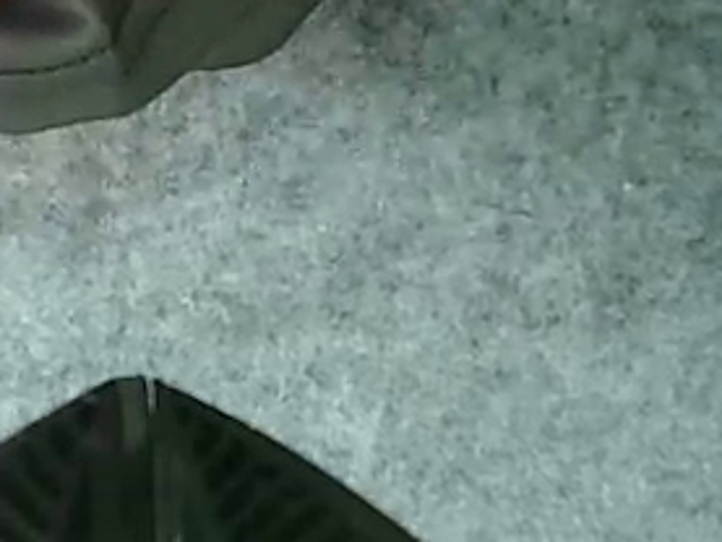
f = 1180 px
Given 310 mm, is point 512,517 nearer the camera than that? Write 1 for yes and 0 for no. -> 1
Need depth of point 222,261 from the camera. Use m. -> 0.172 m.
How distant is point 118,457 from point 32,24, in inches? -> 1.8 in.
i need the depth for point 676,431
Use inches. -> 8.0 in.
